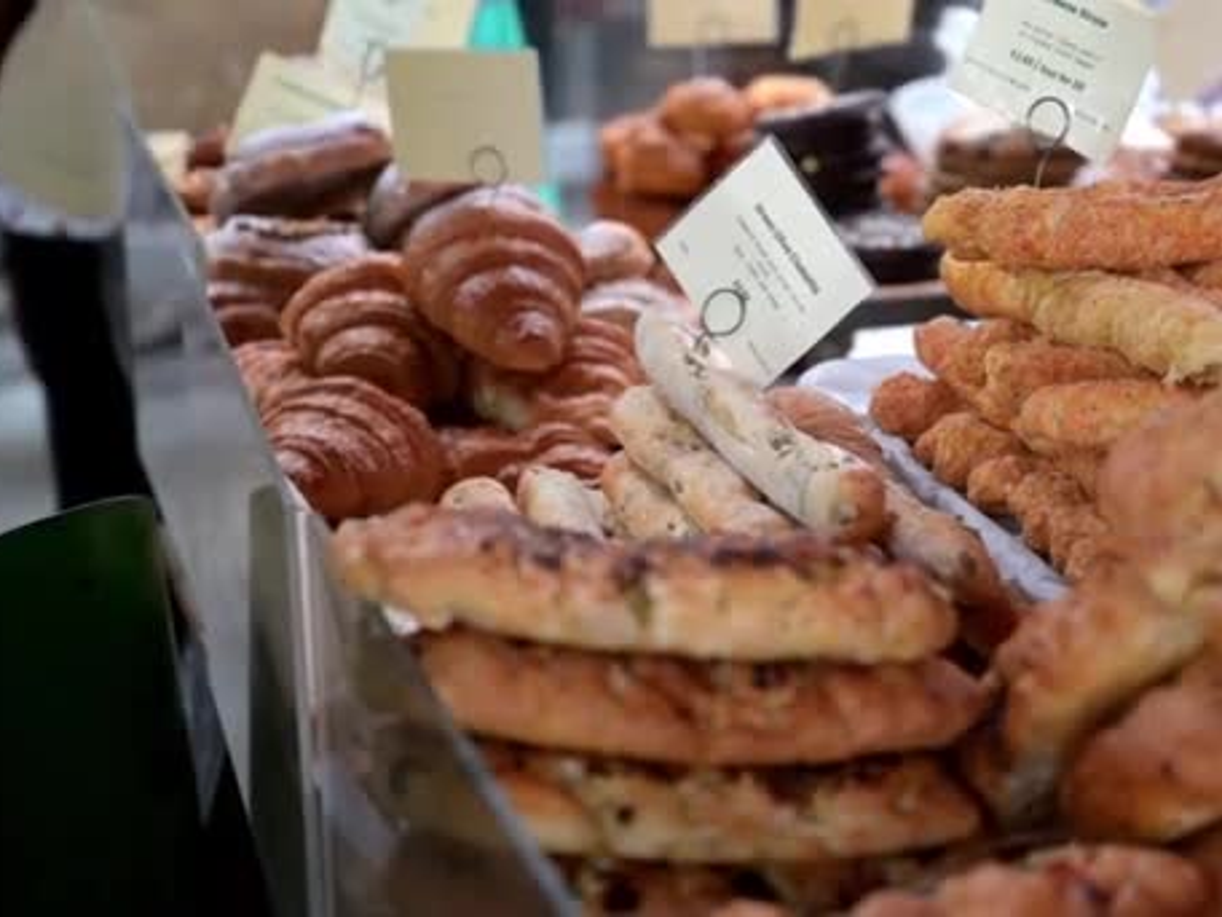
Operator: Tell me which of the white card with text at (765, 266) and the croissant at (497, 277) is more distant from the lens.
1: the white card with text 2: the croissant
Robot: 2
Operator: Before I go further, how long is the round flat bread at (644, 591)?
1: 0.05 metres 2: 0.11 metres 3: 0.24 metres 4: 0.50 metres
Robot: 3
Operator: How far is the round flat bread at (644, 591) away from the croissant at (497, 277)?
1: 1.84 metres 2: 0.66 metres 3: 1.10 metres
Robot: 2
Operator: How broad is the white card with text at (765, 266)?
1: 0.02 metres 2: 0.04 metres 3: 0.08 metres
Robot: 3
